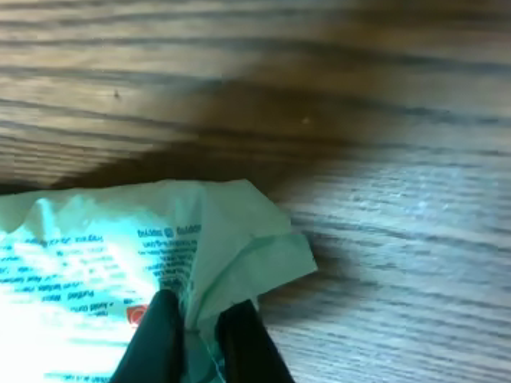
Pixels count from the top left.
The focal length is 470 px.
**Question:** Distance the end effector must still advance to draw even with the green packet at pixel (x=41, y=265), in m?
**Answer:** 0.017 m

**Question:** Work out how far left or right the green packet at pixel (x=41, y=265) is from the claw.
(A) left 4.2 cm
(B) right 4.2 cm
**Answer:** (A)

